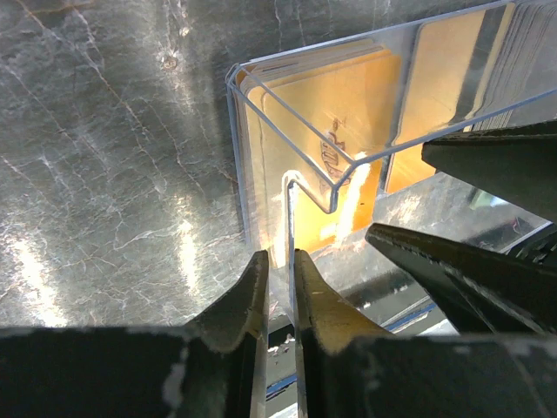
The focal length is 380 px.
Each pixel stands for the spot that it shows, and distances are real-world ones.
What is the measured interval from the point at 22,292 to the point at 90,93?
7.7 cm

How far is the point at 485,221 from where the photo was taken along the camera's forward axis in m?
0.321

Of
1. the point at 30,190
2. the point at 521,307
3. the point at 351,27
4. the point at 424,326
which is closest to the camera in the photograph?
the point at 521,307

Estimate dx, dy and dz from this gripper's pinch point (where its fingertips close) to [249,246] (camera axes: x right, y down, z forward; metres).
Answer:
(-0.015, -0.001, 0.030)

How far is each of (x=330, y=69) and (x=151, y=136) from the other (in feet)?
0.208

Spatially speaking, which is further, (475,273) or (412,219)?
(412,219)

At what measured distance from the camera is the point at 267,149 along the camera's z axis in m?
0.134

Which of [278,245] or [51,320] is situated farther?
[278,245]

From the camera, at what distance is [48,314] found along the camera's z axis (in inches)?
5.70

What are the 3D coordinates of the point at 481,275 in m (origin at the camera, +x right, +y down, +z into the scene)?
(0.057, 0.019, 0.103)

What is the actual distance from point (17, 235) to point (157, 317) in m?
0.077

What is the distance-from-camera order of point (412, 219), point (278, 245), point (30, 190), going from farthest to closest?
point (412, 219), point (278, 245), point (30, 190)

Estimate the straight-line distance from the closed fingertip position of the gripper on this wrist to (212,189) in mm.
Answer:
38

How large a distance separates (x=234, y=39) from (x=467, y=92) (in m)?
0.123

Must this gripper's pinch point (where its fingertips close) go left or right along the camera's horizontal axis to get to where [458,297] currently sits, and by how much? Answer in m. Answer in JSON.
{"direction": "right", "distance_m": 0.057}

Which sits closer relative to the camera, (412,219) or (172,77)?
(172,77)

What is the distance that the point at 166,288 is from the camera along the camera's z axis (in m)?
0.169

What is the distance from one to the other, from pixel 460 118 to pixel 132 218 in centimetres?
16.1

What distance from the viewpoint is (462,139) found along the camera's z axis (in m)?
0.140

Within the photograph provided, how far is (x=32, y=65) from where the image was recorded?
3.70 inches

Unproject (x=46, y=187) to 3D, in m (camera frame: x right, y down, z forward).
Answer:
(-0.070, -0.006, 0.115)

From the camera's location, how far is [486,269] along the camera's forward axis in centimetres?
10.3

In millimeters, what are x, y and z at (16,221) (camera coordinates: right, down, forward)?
(-80, 4, 116)

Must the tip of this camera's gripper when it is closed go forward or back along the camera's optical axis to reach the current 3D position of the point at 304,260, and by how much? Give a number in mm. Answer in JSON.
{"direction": "back", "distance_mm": 23}

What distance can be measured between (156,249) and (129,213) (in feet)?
0.074

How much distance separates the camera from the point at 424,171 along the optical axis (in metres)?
0.213

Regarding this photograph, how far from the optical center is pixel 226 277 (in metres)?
0.187
